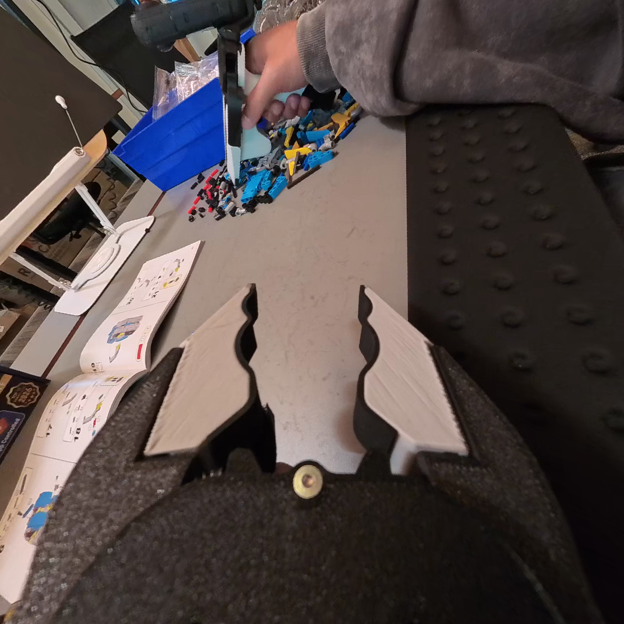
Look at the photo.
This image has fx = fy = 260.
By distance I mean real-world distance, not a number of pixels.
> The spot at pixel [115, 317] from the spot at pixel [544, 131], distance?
46.6 cm
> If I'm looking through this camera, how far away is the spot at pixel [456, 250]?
15.7 cm
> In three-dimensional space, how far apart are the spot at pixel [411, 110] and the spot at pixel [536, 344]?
23.8 cm
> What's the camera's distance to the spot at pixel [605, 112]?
17.7 cm
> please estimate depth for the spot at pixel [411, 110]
24.3 cm
